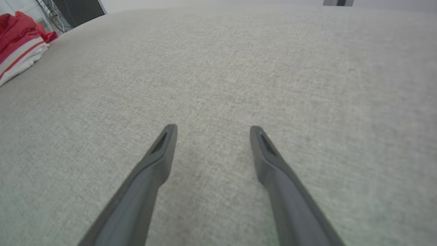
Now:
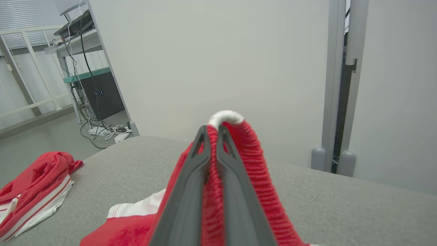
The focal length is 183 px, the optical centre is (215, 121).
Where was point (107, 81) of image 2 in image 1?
out of view
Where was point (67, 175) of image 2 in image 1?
[39, 37]
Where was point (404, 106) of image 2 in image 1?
out of view
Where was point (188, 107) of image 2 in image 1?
out of view
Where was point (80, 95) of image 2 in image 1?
[45, 1]
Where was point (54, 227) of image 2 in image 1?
[34, 72]
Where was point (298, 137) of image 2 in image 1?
[298, 2]
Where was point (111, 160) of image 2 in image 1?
[86, 27]
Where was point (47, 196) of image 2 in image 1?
[19, 49]
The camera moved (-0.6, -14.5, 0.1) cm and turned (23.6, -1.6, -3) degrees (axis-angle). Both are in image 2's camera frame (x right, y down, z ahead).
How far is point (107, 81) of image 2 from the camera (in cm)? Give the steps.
Match in image 1: out of view, so can't triangulate
Depth by eye: about 175.2 cm
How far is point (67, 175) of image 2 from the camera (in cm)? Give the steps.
Match in image 1: (39, 37)
Lens distortion: too large to triangulate
Depth by eye: about 37.3 cm
